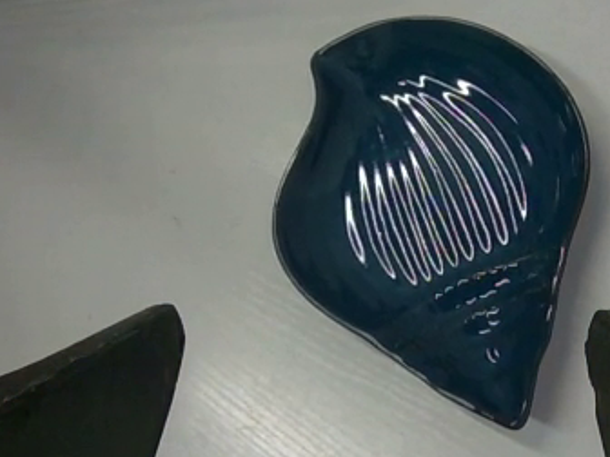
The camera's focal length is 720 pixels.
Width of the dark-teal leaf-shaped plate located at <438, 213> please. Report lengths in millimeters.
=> 146 millimeters
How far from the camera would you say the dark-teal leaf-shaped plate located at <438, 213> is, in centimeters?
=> 34.2 centimeters
